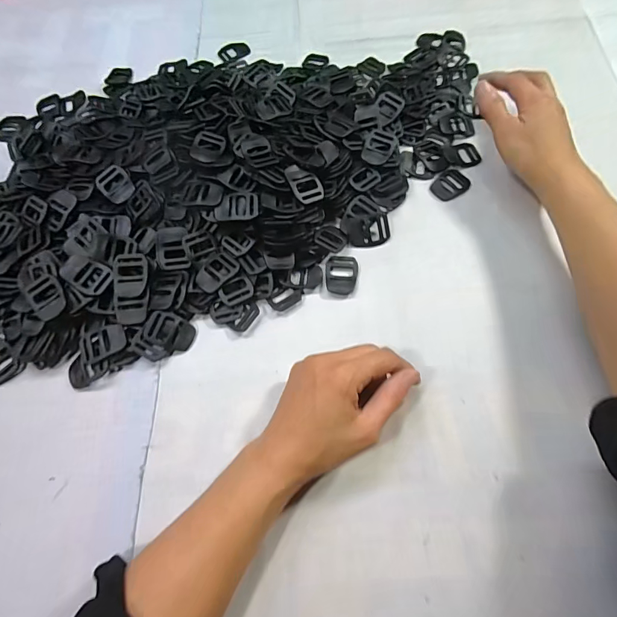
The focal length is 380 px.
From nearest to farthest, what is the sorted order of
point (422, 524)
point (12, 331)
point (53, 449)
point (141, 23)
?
point (422, 524) < point (53, 449) < point (12, 331) < point (141, 23)

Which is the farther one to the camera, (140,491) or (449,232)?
(449,232)

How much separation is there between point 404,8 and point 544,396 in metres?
0.51

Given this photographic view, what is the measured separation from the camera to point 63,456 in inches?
11.66

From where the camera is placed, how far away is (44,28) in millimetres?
530

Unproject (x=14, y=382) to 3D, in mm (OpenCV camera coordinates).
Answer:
(-249, 62, 321)

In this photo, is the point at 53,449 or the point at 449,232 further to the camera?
the point at 449,232

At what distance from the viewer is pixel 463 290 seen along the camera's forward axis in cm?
33.6

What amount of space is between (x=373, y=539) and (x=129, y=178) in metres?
0.37

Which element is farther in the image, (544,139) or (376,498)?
(544,139)

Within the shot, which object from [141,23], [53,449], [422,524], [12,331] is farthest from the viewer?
[141,23]

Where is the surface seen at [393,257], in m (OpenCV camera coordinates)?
(0.079, -0.047, 0.353)

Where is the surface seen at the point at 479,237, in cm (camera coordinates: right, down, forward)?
(16.0, -6.6, 35.6)

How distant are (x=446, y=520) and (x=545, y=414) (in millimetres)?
110

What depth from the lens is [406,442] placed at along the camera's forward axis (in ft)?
0.94

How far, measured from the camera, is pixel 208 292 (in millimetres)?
330

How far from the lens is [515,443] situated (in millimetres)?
284

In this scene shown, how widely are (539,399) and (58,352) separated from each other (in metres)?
0.39

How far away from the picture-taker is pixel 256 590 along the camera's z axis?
25.7 cm

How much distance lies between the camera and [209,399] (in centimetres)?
30.6

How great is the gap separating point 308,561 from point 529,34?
0.61 m

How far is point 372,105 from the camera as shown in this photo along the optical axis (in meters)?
0.40

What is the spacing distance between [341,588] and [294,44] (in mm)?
578
